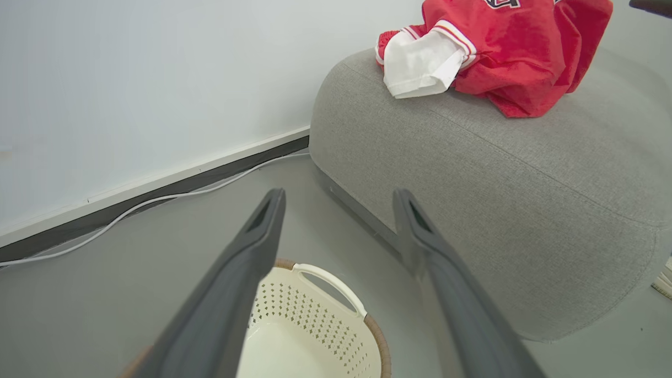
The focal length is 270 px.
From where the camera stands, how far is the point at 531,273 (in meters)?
0.31

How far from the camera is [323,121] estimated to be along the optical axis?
48.1 centimetres

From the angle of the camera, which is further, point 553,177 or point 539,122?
point 539,122

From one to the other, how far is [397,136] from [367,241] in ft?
0.82

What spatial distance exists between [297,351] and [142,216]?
1.234 ft

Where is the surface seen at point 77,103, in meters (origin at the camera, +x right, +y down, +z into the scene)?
(-0.361, -0.120, 0.347)

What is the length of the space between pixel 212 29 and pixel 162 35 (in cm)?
7.6

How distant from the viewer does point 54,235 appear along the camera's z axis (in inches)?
16.20

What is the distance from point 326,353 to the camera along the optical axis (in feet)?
1.26

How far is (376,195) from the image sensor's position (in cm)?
44.4

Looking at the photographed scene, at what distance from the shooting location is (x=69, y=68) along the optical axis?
0.32m

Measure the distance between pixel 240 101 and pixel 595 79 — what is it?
25.19 inches

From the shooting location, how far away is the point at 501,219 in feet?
1.03

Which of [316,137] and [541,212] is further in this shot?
[316,137]

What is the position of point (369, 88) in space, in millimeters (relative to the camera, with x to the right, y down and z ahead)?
(51, -152, 405)

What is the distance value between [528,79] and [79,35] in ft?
1.79

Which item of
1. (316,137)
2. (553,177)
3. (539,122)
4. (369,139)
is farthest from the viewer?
(316,137)

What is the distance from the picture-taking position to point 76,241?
432 millimetres

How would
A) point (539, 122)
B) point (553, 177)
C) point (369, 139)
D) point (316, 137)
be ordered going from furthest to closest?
point (316, 137), point (369, 139), point (539, 122), point (553, 177)

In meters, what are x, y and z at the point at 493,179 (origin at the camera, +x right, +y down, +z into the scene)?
(0.183, -0.010, 0.314)

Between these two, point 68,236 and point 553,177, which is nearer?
point 553,177

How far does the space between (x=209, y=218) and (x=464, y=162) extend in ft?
1.49

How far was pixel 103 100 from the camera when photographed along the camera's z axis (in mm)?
368
